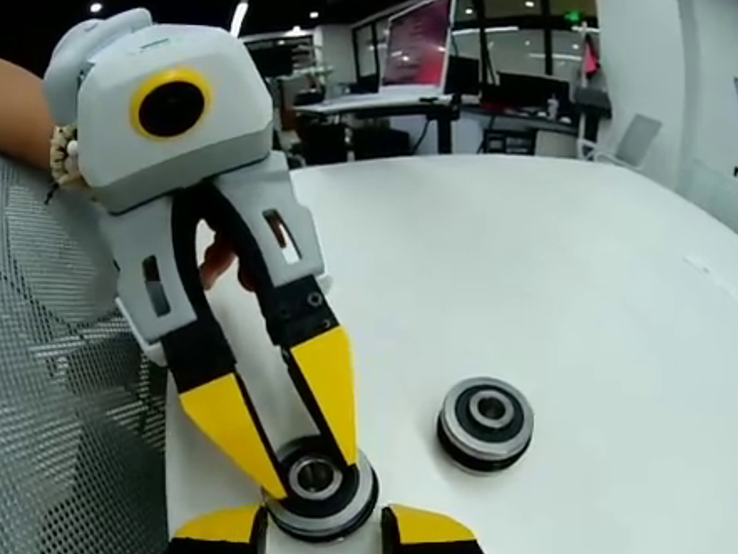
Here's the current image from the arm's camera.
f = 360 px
| farther from camera (the wheel @ (320, 486) vs the surface at (549, 335)) | the surface at (549, 335) |
| estimated 3D distance, the surface at (407, 295) to the wheel @ (320, 486) | 15.4 centimeters |
| depth reading for the surface at (479, 539) | 10.3 centimeters |
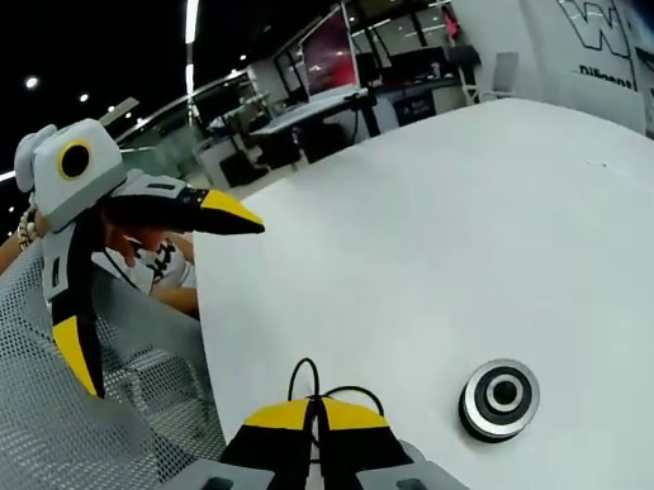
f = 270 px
| farther from camera (the surface at (295, 231) vs the wheel @ (500, 399)) | the surface at (295, 231) |
| estimated 3D distance, the surface at (501, 161) to the wheel @ (500, 399) | 35.5 centimeters |
| depth reading for the surface at (516, 215) | 22.2 centimeters |
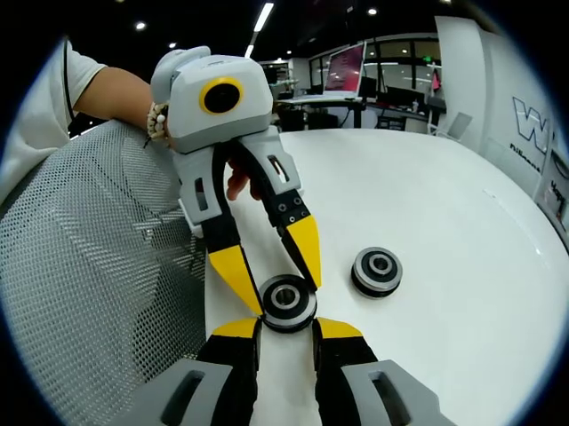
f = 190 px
| farther from camera (the surface at (248, 128) vs the surface at (399, 199)) | the surface at (399, 199) |
| estimated 3D distance, the surface at (399, 199) to the surface at (342, 308) | 18.7 centimeters |
| depth reading for the surface at (271, 325) | 11.2 centimeters |
